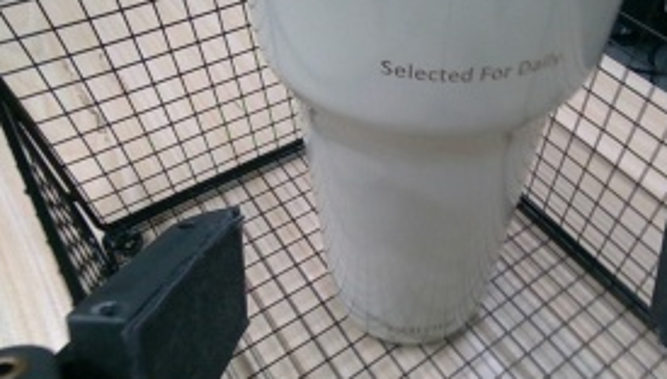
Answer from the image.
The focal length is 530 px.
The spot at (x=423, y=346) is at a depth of 24.2 cm.
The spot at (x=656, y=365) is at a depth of 22.7 cm.
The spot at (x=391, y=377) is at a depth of 23.4 cm.
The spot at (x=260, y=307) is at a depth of 26.3 cm.
